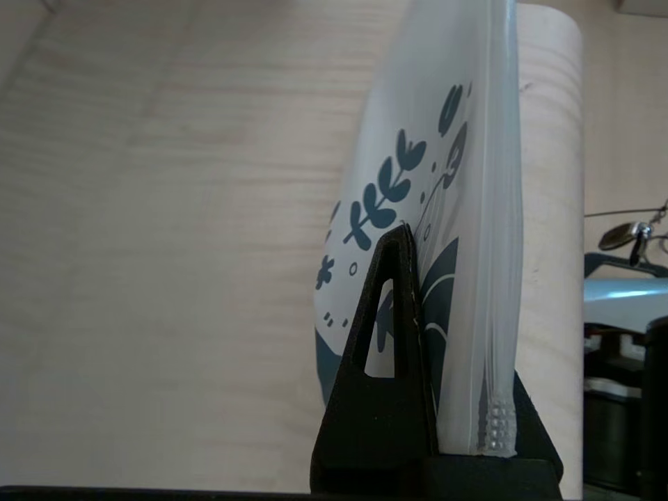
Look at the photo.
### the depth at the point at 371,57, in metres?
The depth is 0.279 m.

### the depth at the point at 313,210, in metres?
The depth is 0.244 m.

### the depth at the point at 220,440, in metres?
The depth is 0.203 m.

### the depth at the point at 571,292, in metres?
The depth is 0.210 m.

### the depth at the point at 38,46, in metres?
The depth is 0.320 m.

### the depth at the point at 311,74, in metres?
The depth is 0.280 m.

